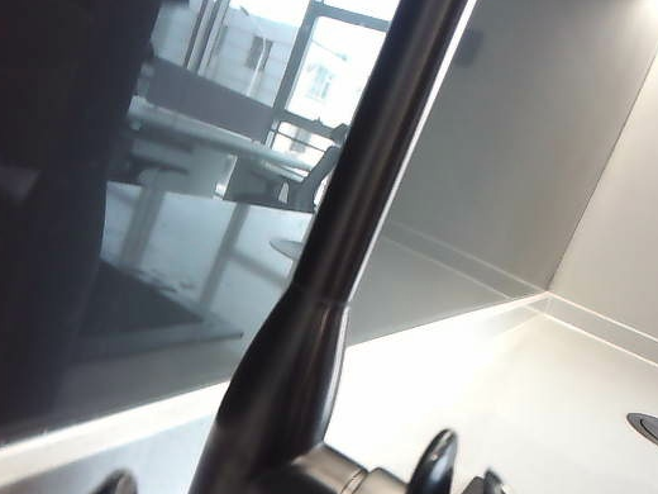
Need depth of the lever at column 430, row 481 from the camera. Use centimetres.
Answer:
Maybe 12.1cm.
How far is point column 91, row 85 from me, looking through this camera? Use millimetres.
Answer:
Approximately 198mm.
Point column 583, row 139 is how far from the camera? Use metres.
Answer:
It's 0.946m away.
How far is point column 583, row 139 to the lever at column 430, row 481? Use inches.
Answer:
Estimated: 37.3in.
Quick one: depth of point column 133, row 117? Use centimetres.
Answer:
Roughly 21.6cm.
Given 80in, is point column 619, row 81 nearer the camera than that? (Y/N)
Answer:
Y.
